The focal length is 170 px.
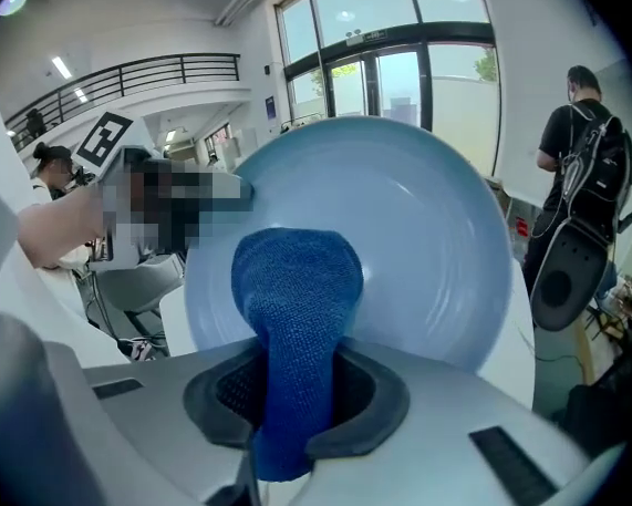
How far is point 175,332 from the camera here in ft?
0.78

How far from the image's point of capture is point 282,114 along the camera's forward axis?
2728 millimetres

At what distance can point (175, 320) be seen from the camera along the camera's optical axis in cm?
25.8

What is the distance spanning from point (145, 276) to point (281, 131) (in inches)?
138.08

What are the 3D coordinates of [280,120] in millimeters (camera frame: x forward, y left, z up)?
(2784, 662, 2686)

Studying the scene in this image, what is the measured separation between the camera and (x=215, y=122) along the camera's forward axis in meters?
4.01

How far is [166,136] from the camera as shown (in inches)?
133.09

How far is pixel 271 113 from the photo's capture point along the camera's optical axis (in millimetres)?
2803

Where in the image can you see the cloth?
[296, 302]

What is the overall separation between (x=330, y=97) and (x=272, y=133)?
145.8cm

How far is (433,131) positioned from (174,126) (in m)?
6.13

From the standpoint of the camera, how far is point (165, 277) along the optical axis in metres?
0.62

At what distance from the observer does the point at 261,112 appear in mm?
2925

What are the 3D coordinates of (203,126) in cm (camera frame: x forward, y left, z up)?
(414.6, 379.3, 438.5)
